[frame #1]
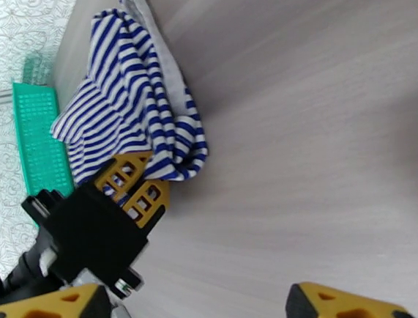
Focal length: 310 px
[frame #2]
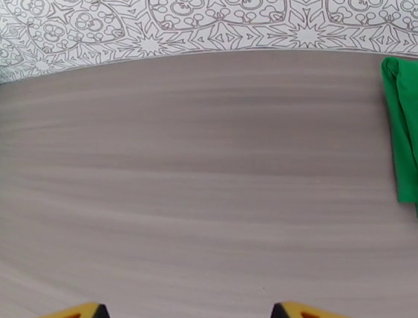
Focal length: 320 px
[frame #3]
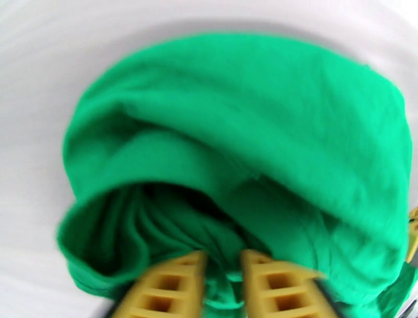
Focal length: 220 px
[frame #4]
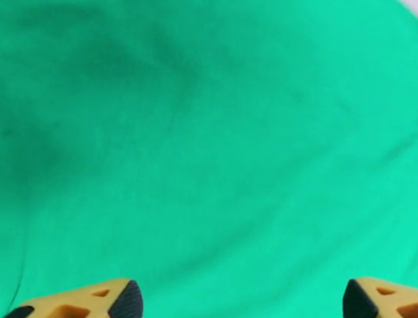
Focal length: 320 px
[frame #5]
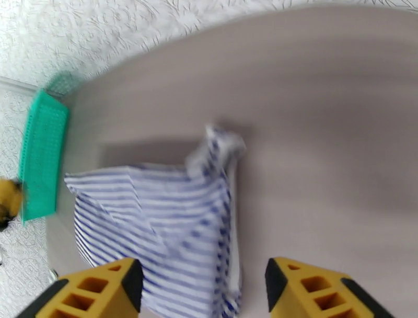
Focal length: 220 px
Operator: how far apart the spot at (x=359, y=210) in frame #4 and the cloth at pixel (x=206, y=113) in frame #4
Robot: Estimated: 16.1 centimetres.
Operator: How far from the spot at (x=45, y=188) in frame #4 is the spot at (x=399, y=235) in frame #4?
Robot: About 32.5 centimetres.
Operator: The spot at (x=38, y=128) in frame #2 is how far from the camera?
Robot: Close to 45.7 centimetres.
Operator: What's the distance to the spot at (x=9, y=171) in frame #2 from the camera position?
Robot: Maybe 43.5 centimetres.
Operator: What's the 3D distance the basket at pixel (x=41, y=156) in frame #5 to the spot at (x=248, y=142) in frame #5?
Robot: ~48.0 centimetres
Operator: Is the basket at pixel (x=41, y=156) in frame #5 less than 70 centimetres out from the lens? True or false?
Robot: true
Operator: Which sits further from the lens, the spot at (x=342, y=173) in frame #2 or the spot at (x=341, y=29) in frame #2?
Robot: The spot at (x=341, y=29) in frame #2 is deeper.
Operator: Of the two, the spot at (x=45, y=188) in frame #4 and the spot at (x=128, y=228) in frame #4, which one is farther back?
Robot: The spot at (x=128, y=228) in frame #4 is more distant.
